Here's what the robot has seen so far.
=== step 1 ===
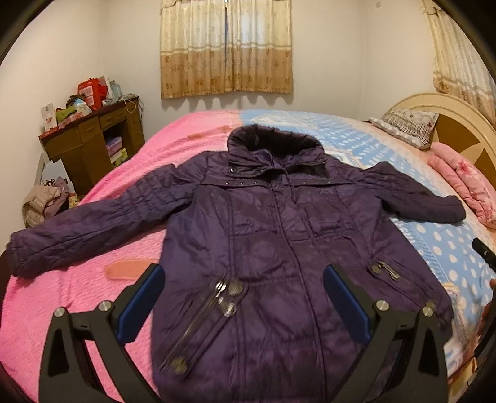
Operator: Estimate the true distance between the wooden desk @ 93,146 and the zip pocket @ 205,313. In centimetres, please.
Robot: It's about 155.4cm.
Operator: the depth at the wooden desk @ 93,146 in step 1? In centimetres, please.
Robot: It's roughly 107.7cm from the lens.
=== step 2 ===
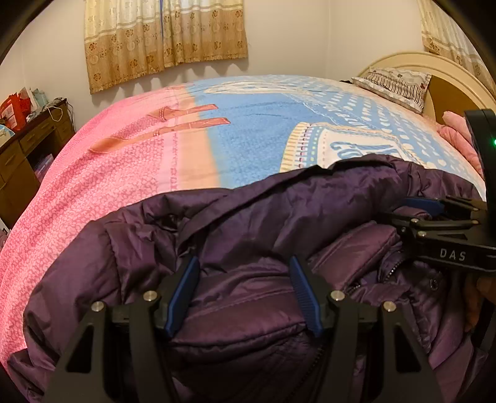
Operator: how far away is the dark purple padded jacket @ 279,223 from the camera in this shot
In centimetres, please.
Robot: I'd say 13.6cm.
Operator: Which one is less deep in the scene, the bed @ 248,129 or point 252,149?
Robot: Point 252,149 is in front.
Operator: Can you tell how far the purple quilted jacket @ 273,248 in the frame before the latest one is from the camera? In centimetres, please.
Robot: Roughly 23.1cm from the viewpoint.
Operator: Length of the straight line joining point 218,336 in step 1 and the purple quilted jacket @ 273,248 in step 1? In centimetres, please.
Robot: I'd say 12.4cm.
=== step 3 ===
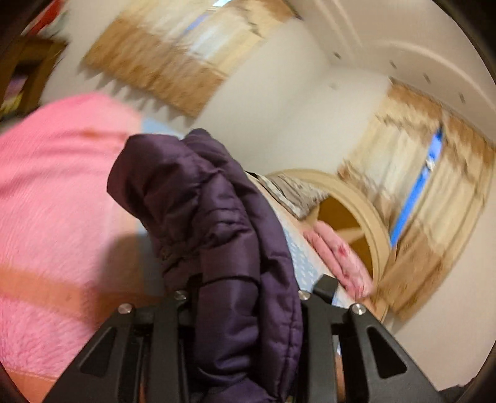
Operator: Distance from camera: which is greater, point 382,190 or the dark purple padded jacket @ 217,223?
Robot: Looks like point 382,190.
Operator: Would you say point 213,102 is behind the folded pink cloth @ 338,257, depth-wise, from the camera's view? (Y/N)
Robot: Y
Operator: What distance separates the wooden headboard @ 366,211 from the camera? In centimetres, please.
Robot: 123.6cm or so.
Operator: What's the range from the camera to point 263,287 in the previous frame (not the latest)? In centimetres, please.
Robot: The depth is 10.9cm.
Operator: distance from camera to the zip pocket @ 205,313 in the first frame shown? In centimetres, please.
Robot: 16.7cm, roughly.
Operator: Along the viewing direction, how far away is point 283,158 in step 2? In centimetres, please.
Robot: The depth is 23.4cm.
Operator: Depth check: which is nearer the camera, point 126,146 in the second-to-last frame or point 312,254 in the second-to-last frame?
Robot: Point 312,254 in the second-to-last frame.
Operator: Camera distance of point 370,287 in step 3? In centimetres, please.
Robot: 86.7cm from the camera.
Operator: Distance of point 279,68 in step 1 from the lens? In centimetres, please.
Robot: That's 149.9cm.
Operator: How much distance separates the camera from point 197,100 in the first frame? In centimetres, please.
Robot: Close to 174.9cm.
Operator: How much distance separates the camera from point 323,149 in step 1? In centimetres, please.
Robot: About 39.6cm.
